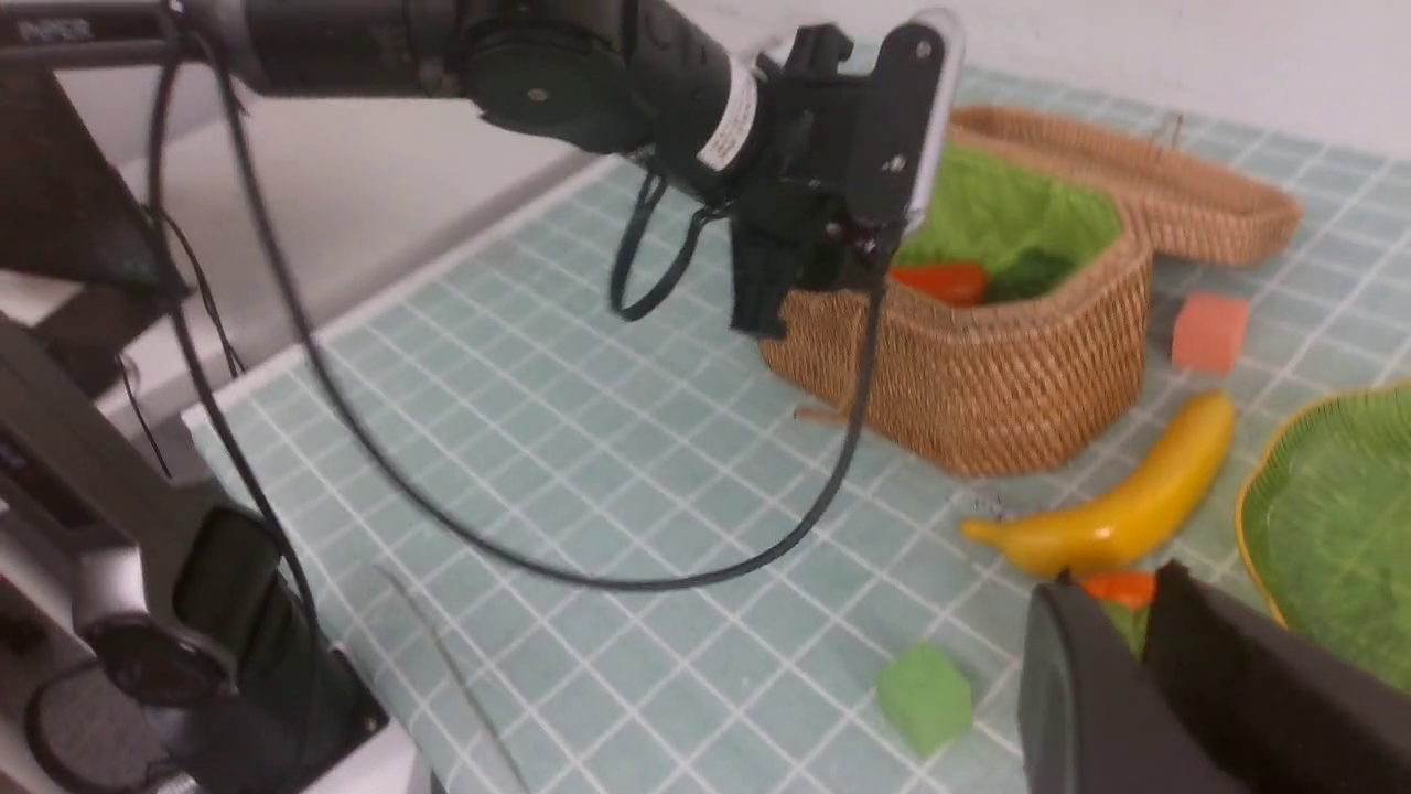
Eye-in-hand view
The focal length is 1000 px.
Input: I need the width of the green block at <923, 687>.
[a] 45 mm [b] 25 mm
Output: [a] 45 mm
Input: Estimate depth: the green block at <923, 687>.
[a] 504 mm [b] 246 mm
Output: [a] 504 mm
